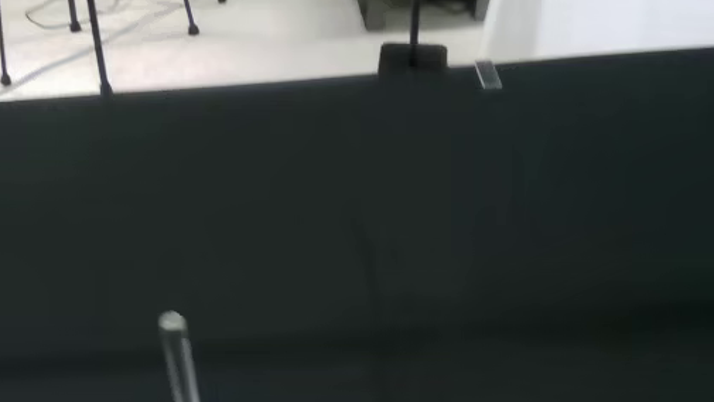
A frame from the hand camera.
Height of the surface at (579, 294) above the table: 0.0 cm.
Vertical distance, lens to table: 46.0 cm.
